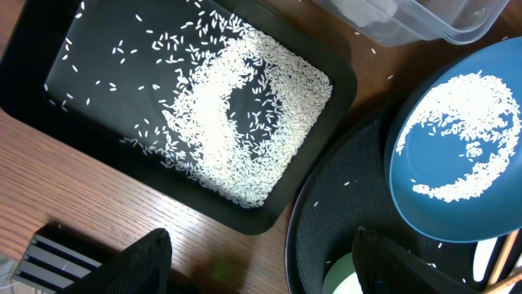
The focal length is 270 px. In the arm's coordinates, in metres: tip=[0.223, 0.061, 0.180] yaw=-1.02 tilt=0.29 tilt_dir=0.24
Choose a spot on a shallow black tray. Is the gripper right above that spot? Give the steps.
Shallow black tray: at (81, 73)
Where the gripper would land: (246, 148)
Gap right in the image: about -0.160 m
Gap up in the image: about 0.075 m
Image right, in the arm's axes = (cos(yaw), sin(yaw)) = (cos(-1.02), sin(-1.02)) = (0.523, -0.852)
Image up, in the arm's axes = (-sin(yaw), cos(yaw)) = (0.852, 0.523)
Move = gap right * image right + gap up * image up = -0.160 * (0.523, -0.852) + 0.075 * (0.852, 0.523) = (-0.020, 0.176) m
Goal = tip + move = (0.223, 0.061) + (-0.020, 0.176) = (0.203, 0.237) m
Length of the move = sqrt((-0.020)^2 + 0.176^2) = 0.177 m
Lined up (within 0.02 m)? 0.177 >= 0.02, so no
